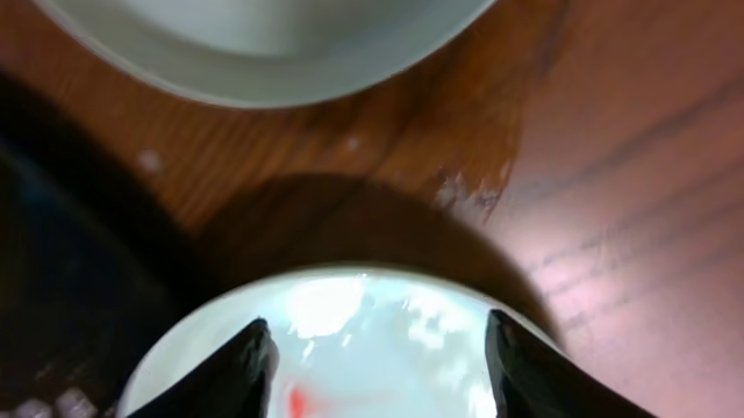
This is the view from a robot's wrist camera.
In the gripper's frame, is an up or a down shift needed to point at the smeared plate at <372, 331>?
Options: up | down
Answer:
down
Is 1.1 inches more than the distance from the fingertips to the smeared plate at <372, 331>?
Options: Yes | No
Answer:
No
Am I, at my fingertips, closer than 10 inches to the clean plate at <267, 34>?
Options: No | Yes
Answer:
Yes
